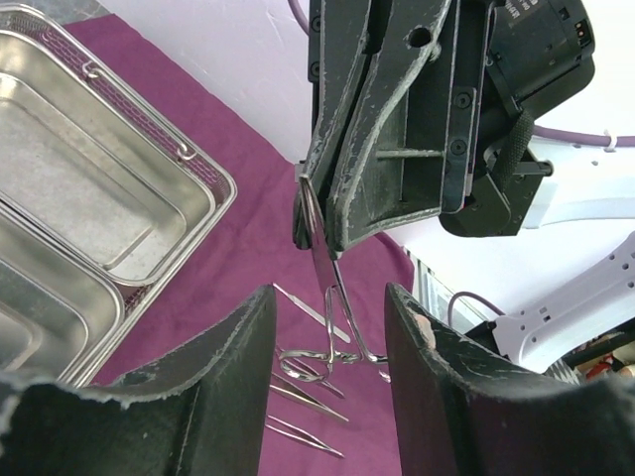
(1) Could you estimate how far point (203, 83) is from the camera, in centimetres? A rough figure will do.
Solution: 68 centimetres
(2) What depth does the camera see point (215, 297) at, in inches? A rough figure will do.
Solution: 17 inches
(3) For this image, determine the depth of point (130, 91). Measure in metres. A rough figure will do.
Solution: 0.42 metres
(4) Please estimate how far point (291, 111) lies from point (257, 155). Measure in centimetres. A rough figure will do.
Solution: 10 centimetres
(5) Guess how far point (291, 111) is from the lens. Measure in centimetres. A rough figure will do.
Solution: 68 centimetres
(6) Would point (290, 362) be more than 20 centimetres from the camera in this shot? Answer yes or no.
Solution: yes
